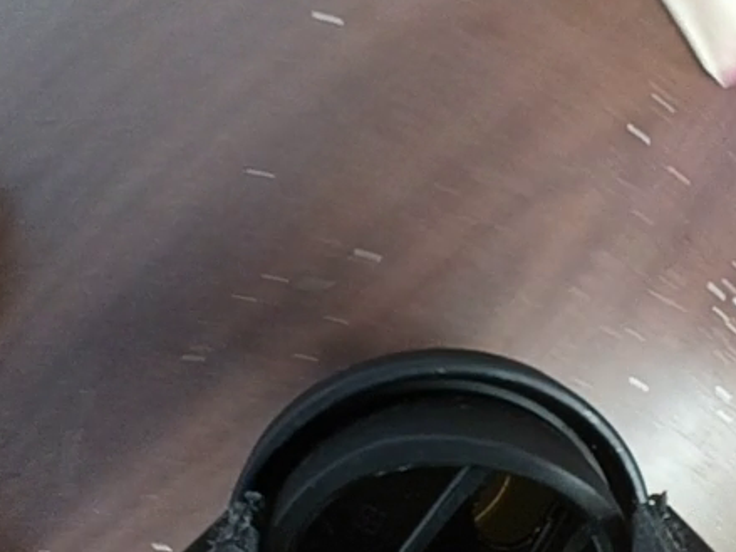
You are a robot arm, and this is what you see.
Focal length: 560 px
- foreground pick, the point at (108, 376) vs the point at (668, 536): The point at (668, 536).
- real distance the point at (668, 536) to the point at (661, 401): 16.0 cm.
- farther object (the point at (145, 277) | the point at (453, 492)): The point at (145, 277).
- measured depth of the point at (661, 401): 21.0 cm.
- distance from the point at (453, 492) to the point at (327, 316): 14.0 cm.
